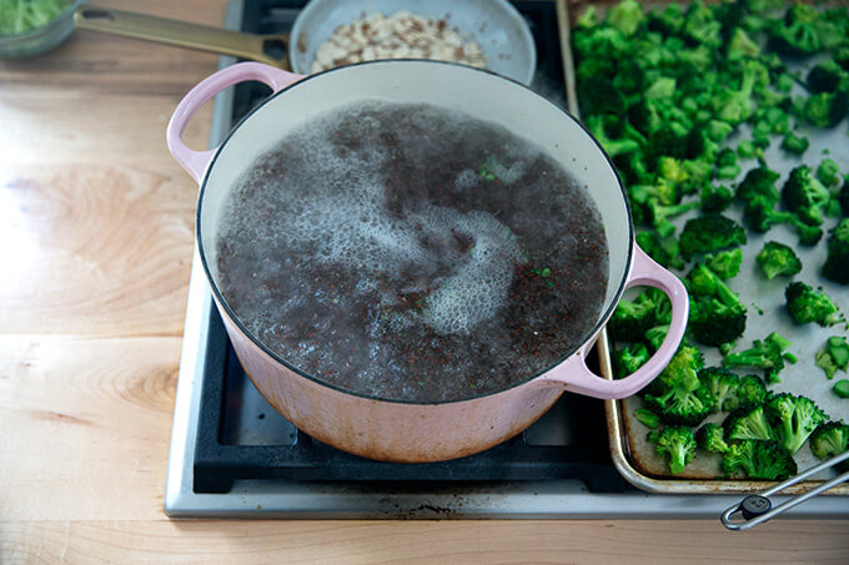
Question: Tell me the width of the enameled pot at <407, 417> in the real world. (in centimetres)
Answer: 25.9

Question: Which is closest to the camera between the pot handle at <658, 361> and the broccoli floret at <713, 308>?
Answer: pot handle

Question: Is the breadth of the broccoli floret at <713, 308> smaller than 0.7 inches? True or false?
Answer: false

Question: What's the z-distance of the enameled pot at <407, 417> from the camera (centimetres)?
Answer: 64.6

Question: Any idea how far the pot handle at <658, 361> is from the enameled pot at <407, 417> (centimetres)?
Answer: 15.0

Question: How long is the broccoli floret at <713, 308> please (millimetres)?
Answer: 61

